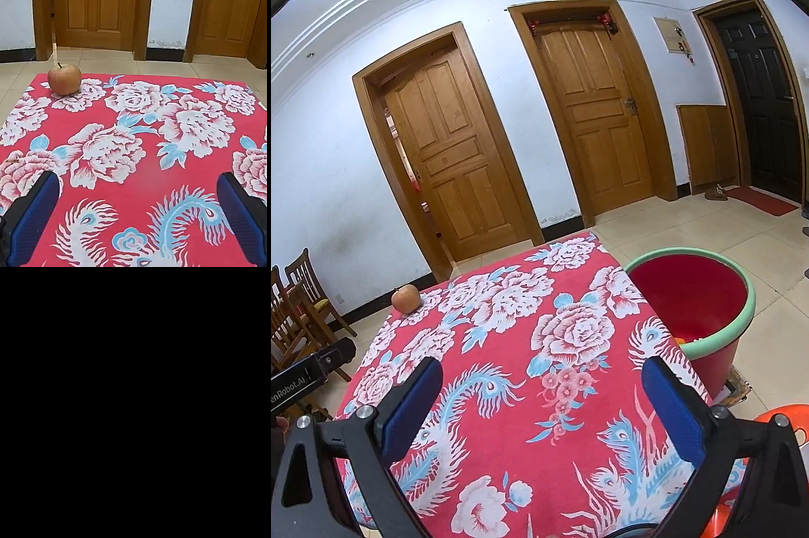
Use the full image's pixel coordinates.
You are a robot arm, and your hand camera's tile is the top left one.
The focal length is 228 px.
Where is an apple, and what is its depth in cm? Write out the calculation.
Location: (64, 79)
Opposite edges: (62, 66), (68, 95)
Span in the image = √((68 − 62)² + (95 − 66)²) = 30 px
Actual span ≈ 5.9 cm
Distance = focal length × actual span ÷ span in the image = 228 × 5.9 ÷ 30 = 44.8 cm
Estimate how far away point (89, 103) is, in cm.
43.9
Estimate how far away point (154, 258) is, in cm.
20.9
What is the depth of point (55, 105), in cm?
42.6
